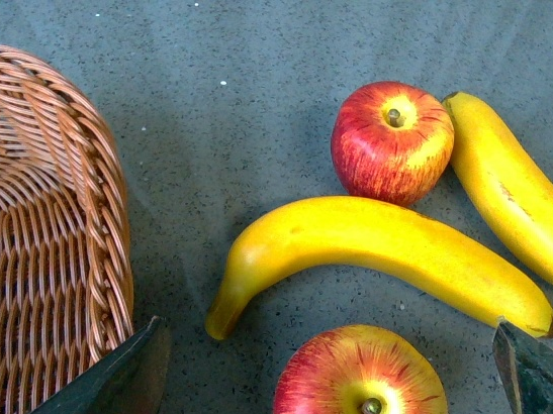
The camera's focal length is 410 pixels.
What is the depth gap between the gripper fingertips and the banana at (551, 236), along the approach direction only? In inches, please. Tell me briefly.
That'd be 4.7 inches.
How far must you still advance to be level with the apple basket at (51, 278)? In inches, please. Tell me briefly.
4.1 inches.
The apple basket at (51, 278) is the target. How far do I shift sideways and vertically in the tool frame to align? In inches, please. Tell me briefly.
Go 5.5 inches left and 2.1 inches down.
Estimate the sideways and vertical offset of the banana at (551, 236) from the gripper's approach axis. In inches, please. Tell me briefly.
It's 5.4 inches right and 1.4 inches down.
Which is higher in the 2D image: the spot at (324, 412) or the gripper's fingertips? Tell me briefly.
In the 2D image, the gripper's fingertips appear higher than the spot at (324, 412).
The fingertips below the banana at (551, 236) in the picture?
Yes.
